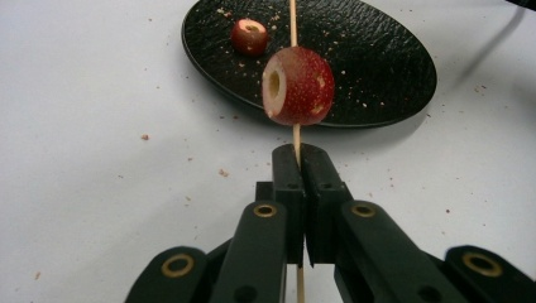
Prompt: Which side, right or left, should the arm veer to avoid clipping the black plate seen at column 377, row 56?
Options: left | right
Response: left

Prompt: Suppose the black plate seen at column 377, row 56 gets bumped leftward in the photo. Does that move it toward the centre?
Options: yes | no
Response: yes

